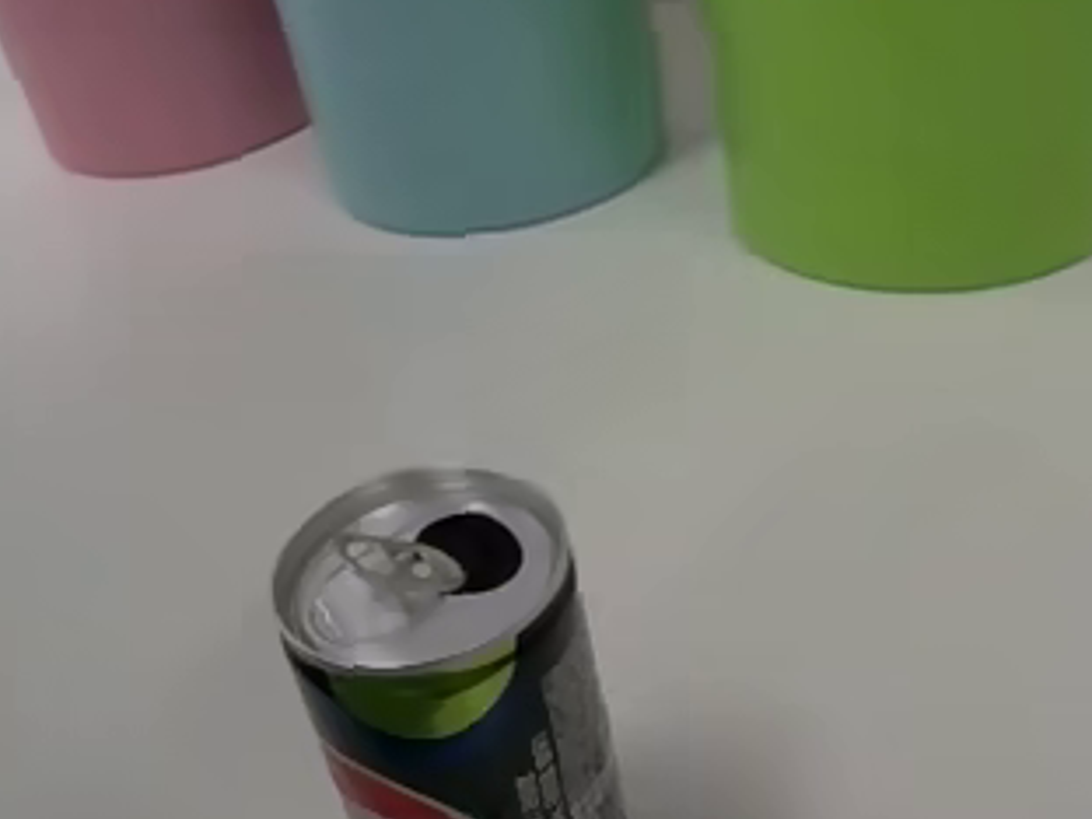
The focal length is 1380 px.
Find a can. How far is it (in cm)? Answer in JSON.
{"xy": [449, 670], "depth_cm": 21.8}
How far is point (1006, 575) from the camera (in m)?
0.359
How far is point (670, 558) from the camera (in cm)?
38.2
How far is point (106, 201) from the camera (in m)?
0.617
